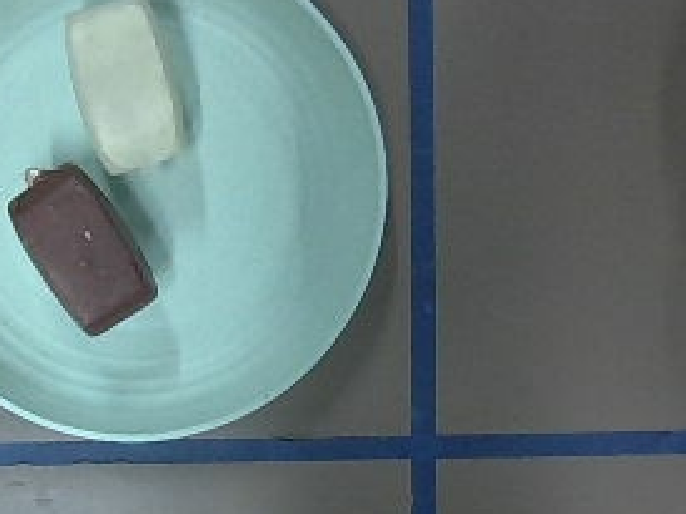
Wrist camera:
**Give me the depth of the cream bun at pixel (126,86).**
Close to 42.7 centimeters.

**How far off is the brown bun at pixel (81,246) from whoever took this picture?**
Roughly 42.5 centimeters.

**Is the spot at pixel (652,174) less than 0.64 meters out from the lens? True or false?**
true

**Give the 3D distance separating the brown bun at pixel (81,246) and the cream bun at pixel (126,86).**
Estimated: 6.1 centimeters.

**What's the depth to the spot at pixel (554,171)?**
Approximately 49.1 centimeters.

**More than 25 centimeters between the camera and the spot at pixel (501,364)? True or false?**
true

